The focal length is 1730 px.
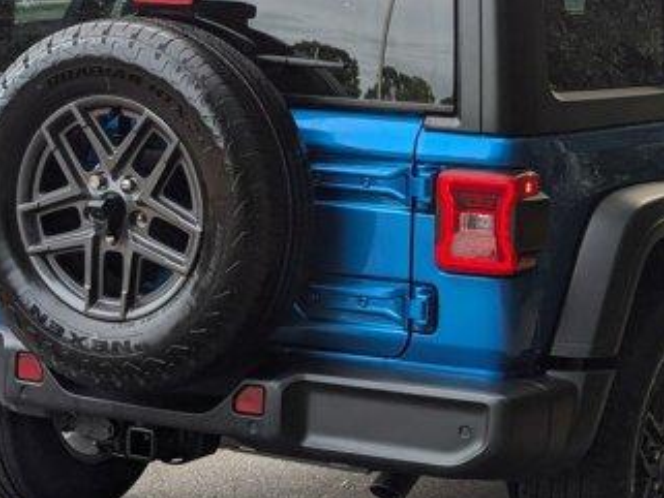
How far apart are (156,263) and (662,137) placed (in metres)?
1.34

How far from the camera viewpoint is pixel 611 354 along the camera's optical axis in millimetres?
3860

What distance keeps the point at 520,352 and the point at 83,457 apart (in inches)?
64.1

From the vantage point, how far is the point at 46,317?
389cm

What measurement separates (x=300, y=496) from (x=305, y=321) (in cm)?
148

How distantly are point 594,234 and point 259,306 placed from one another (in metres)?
0.77

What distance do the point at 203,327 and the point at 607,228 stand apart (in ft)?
3.05

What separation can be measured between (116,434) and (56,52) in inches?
38.3

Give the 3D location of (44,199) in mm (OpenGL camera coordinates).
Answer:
(-640, 112, -3900)

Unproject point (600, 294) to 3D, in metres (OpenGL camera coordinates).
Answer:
(0.59, -0.10, -3.81)

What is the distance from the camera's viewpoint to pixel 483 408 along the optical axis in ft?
11.9

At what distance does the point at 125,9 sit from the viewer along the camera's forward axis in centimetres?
422

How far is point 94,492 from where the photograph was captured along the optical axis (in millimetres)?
5010

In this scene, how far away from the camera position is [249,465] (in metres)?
5.60

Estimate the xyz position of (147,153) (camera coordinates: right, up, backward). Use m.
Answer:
(-0.40, 0.21, -3.83)

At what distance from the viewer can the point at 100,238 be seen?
385 centimetres

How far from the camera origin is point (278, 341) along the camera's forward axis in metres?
3.96

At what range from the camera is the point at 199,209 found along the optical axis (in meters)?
3.71
